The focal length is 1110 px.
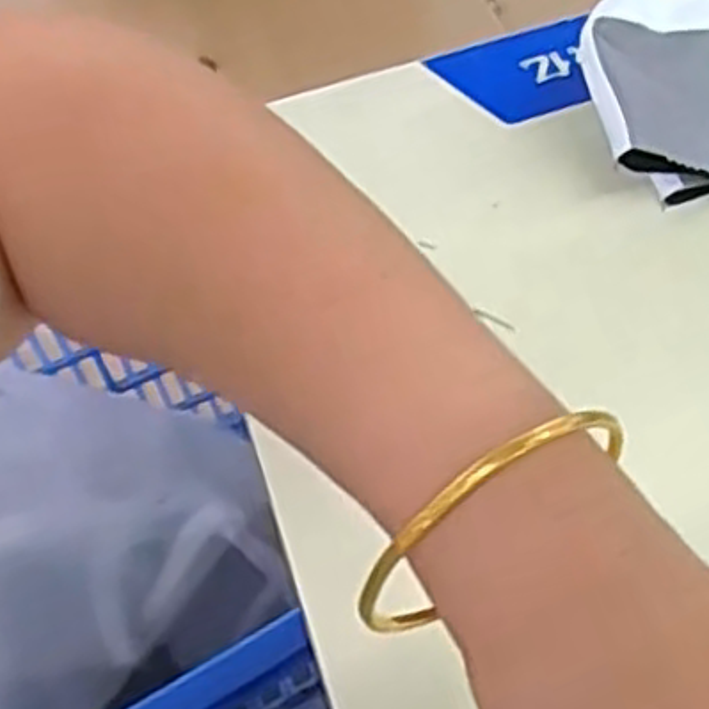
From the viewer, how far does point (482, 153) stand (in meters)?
0.57

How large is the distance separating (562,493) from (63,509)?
1.966ft

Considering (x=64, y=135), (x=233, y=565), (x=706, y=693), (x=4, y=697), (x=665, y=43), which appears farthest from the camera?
(x=233, y=565)

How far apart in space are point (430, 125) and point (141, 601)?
0.35 metres

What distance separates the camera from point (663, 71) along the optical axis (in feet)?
1.70

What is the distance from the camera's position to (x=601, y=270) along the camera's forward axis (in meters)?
0.51

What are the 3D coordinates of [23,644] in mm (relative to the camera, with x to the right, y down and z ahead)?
(-183, 162, 707)

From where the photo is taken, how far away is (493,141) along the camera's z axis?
22.64 inches

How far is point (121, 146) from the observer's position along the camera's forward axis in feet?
0.86

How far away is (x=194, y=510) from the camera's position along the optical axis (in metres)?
0.79

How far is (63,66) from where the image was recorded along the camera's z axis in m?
0.28

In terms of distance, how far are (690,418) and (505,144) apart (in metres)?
0.20

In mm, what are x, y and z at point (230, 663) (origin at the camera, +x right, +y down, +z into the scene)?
(-57, 150, 592)

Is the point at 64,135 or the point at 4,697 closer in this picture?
the point at 64,135

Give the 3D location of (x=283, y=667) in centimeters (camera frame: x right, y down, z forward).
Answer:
(-3.2, 15.4, 59.5)

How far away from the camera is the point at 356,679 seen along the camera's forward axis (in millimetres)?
393

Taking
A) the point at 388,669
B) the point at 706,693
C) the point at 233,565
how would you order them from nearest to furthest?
the point at 706,693 < the point at 388,669 < the point at 233,565

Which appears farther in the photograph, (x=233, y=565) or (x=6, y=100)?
(x=233, y=565)

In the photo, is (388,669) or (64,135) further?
(388,669)

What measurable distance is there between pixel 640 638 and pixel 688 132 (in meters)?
0.37

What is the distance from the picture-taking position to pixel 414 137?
0.58m

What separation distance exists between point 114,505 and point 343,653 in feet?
1.35

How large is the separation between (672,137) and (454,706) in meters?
0.28
